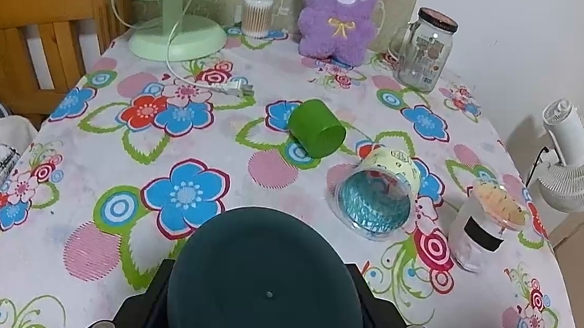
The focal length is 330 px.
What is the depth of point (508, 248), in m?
0.304
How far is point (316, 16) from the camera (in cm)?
48.3
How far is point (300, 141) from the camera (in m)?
0.359
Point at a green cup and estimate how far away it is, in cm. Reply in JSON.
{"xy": [313, 125], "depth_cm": 33.8}
